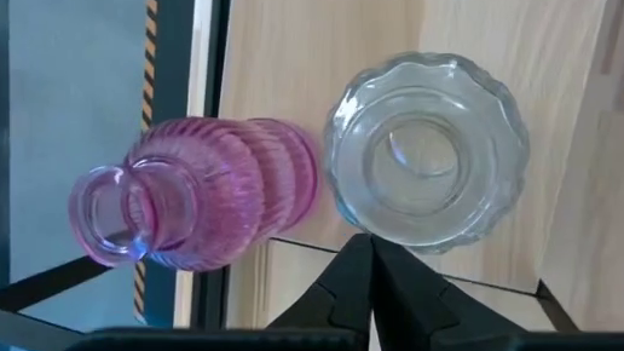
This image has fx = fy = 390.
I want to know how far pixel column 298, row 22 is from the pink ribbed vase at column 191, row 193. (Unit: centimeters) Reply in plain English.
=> That's roughly 13.2 centimetres.
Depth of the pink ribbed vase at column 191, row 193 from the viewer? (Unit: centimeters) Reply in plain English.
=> Depth: 13.1 centimetres.
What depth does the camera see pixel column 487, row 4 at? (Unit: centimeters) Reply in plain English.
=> About 19.4 centimetres.
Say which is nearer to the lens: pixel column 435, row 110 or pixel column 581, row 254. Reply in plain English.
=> Pixel column 435, row 110, I think.
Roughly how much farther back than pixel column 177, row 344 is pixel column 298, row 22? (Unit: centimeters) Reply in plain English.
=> Pixel column 298, row 22 is 18.7 centimetres farther back.
